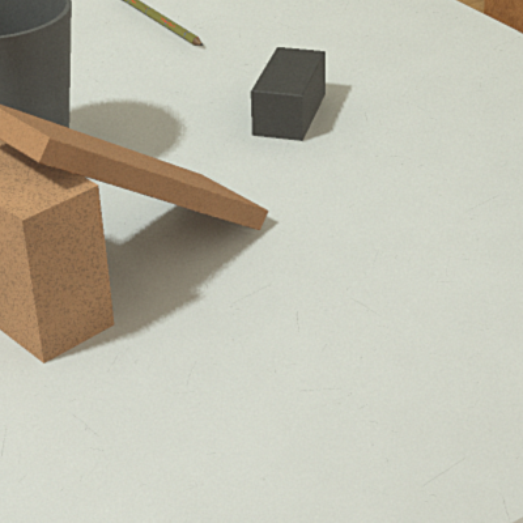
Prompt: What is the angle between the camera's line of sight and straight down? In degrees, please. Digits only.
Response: 55

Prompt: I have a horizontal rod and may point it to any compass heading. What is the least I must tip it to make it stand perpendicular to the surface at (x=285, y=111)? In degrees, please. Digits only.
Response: 0

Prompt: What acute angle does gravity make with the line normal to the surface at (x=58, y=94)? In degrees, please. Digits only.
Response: 83

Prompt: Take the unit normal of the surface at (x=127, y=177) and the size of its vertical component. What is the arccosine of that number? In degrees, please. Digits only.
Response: 90

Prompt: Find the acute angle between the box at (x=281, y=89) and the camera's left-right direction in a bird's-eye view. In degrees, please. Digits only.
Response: 75

